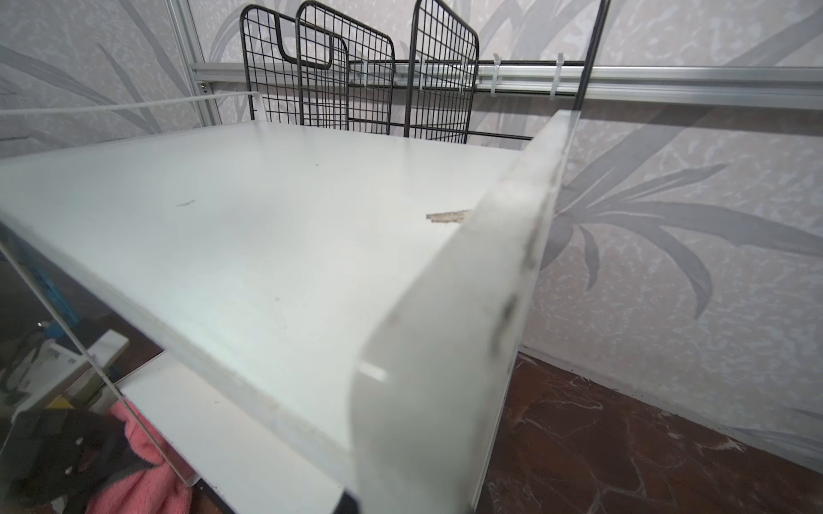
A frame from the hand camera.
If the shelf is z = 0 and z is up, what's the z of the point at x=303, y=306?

0.0cm

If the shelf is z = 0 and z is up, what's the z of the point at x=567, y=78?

1.6cm

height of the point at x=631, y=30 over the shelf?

5.5cm

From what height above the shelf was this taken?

3.8cm

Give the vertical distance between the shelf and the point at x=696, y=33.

4.9cm

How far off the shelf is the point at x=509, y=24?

6.8cm

